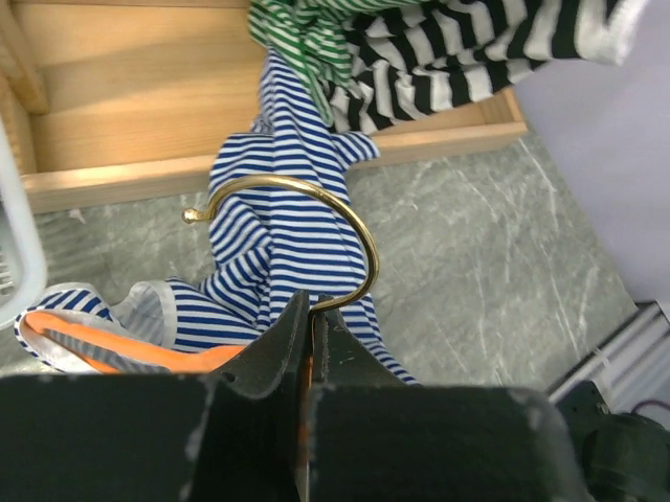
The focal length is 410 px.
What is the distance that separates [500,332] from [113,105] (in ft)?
1.662

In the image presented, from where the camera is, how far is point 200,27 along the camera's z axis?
0.464 meters

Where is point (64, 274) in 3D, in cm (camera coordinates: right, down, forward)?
(-24.4, 1.9, 36.8)

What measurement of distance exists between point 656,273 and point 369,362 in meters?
0.672

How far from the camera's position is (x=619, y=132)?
54.4 cm

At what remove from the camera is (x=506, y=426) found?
3.1 cm

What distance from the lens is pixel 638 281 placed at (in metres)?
0.599

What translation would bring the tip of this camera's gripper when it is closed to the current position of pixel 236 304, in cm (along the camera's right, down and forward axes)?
(-8.0, 2.8, 21.4)

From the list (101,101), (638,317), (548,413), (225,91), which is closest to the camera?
(548,413)

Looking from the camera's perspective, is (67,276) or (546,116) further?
(546,116)

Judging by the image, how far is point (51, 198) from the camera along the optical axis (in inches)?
13.66

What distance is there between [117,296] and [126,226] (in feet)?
0.224

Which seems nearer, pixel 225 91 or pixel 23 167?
pixel 23 167

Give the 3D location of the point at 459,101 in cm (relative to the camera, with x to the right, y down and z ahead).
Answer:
(12.1, -14.7, 39.4)

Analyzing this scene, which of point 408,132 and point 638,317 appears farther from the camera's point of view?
point 638,317

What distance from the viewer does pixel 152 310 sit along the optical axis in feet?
1.124

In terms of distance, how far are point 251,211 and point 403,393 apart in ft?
1.133

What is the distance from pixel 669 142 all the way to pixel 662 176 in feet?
0.143

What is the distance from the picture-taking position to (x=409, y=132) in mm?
504

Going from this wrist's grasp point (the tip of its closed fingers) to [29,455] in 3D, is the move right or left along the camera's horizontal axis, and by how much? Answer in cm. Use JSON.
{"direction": "left", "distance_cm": 1.7}

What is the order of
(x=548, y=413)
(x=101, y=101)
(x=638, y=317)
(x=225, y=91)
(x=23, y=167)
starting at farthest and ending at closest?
(x=638, y=317)
(x=225, y=91)
(x=101, y=101)
(x=23, y=167)
(x=548, y=413)

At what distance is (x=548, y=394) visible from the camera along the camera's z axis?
1.662 feet

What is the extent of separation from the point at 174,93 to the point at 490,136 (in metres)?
0.377

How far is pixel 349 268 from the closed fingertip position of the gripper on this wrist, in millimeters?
219

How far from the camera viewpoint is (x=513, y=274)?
0.533 metres

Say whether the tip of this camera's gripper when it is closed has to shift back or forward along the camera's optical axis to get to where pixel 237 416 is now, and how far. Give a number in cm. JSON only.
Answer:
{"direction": "back", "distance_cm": 10.5}

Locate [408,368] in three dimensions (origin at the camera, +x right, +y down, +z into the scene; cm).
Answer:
(8.4, 12.8, 45.5)
